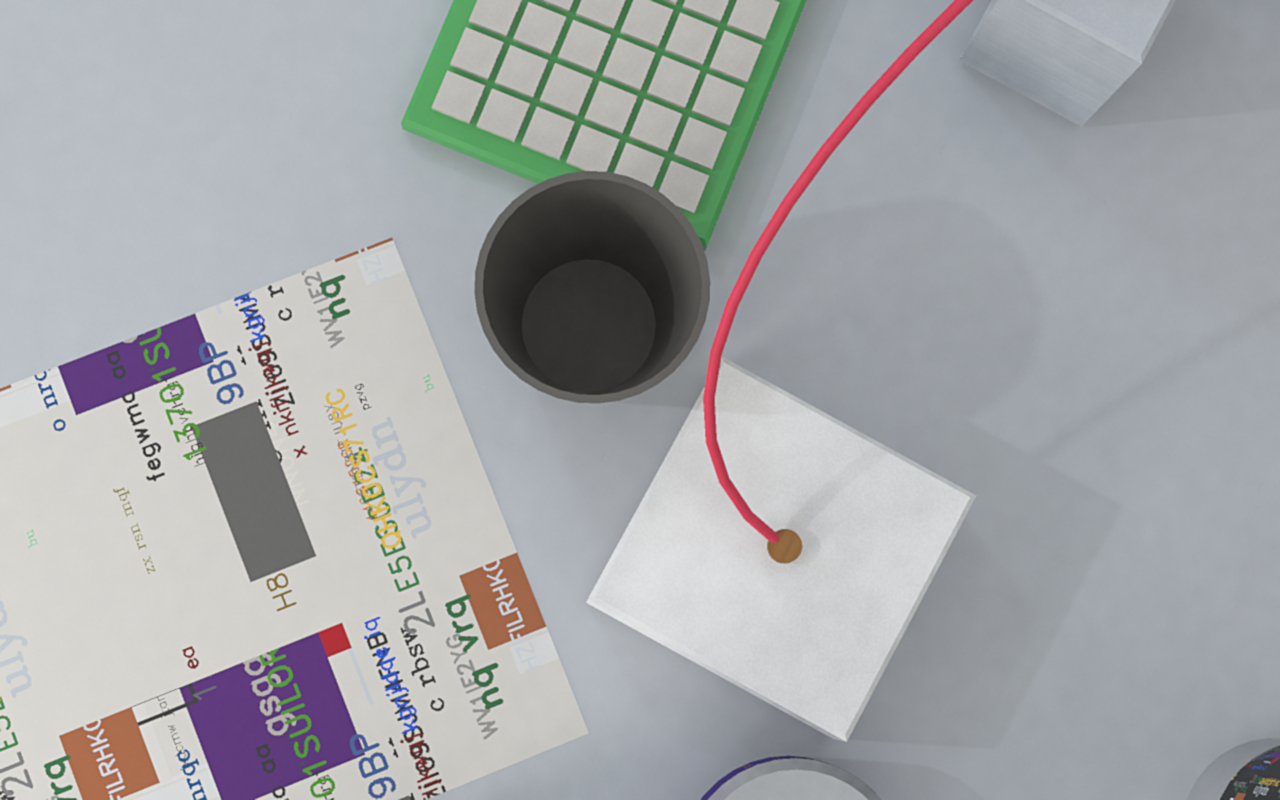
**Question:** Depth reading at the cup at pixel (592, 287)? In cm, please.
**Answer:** 86.9

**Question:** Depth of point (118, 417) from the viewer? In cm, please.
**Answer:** 85.9

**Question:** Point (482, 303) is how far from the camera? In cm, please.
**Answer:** 77.8

